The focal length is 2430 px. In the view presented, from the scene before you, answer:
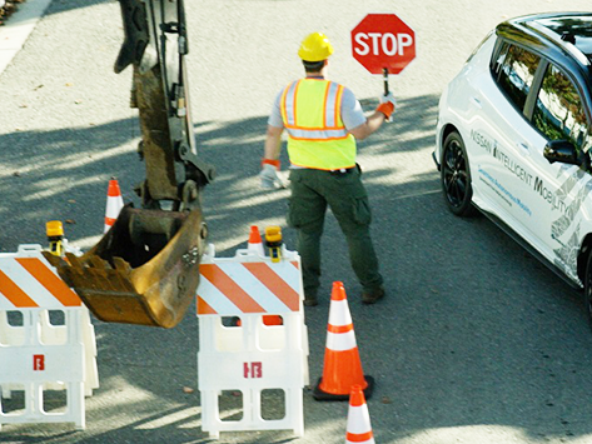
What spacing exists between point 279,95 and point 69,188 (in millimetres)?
4621

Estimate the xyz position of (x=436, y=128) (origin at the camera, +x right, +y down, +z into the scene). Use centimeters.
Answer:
(131, -88, 2269)

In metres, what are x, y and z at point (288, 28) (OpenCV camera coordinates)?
(-0.09, -2.21, 27.63)

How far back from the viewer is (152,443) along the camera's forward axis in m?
15.2

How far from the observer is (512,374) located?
16343 millimetres

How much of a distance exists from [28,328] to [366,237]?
2.98m

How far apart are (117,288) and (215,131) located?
9840mm

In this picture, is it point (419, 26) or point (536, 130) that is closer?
point (536, 130)

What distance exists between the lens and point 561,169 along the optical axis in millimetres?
17633

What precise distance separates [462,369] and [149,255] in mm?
2638

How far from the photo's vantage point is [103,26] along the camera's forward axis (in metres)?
27.8

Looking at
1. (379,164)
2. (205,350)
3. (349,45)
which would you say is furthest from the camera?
(349,45)

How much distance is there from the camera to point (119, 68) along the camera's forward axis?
49.5 ft

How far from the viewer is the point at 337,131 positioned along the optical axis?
55.2 feet

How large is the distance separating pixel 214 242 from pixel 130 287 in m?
6.25

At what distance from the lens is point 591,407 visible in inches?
617

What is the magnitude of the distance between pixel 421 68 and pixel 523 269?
7.18 m

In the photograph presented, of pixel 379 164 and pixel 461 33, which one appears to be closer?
pixel 379 164

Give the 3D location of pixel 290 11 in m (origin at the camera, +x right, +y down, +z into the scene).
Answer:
(-0.06, -2.46, 28.35)

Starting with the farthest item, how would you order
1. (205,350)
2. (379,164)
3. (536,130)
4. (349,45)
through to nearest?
(349,45)
(379,164)
(536,130)
(205,350)

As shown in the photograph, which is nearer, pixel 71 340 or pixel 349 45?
pixel 71 340

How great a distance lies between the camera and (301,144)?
55.9 feet

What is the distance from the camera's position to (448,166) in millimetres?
20579
